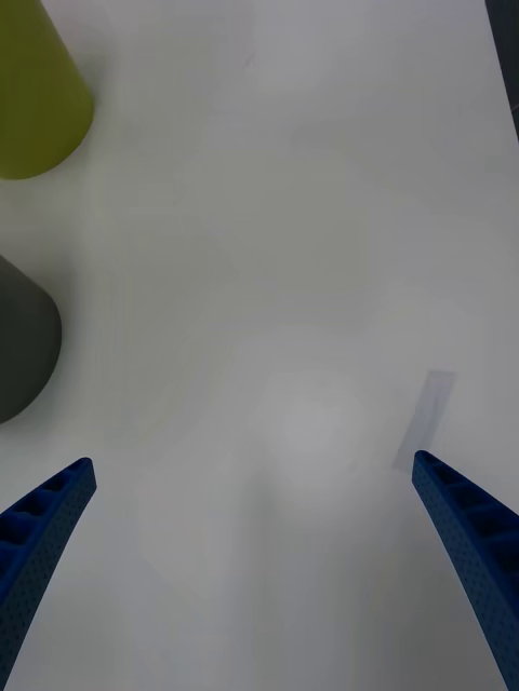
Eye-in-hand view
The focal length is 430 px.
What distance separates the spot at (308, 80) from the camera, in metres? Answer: 0.431 m
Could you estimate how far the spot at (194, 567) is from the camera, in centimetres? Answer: 31.8 cm
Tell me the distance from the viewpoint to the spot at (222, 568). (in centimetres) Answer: 31.4 cm
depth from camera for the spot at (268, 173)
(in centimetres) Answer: 40.8 cm
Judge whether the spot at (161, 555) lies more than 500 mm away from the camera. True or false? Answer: false
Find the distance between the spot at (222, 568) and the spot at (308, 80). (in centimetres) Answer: 46.0 cm
